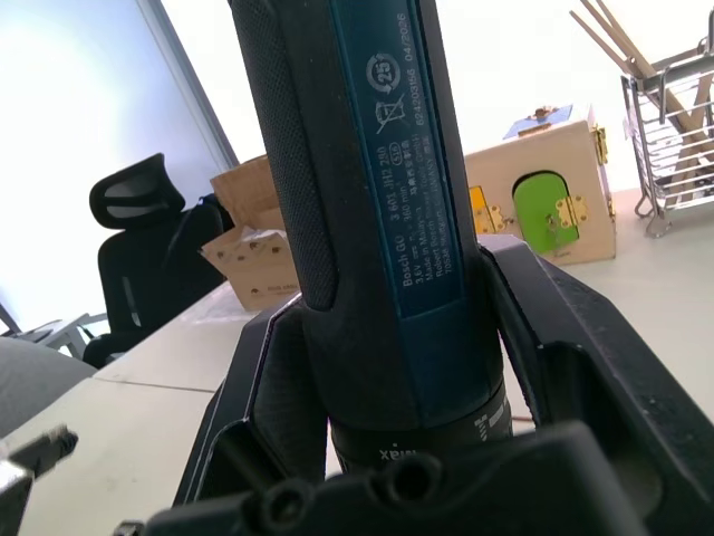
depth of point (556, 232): 39.6 cm
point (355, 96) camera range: 6.4 cm
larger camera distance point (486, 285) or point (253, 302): point (253, 302)
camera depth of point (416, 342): 7.3 cm
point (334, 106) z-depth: 6.5 cm
